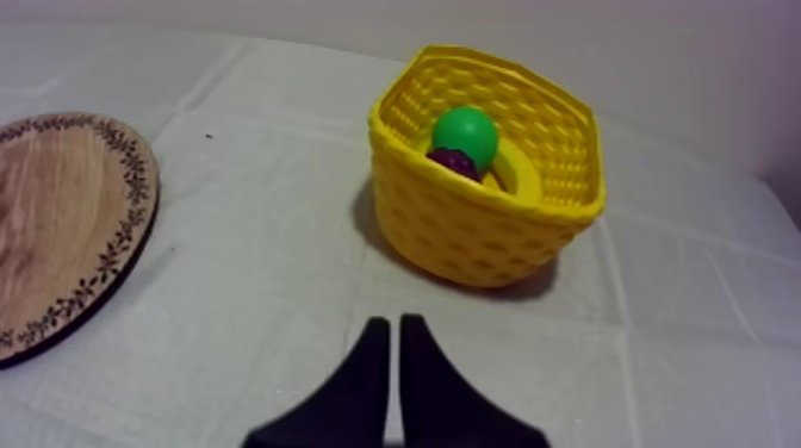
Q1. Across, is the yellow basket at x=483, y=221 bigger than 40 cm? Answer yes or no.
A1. no

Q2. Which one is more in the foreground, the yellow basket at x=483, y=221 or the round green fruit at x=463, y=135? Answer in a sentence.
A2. From the camera's viewpoint, the closer of the yellow basket at x=483, y=221 and the round green fruit at x=463, y=135 is the yellow basket.

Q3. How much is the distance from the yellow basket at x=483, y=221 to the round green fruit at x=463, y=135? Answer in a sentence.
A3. Measured in 3D, the distance from the yellow basket at x=483, y=221 to the round green fruit at x=463, y=135 is 138 mm.

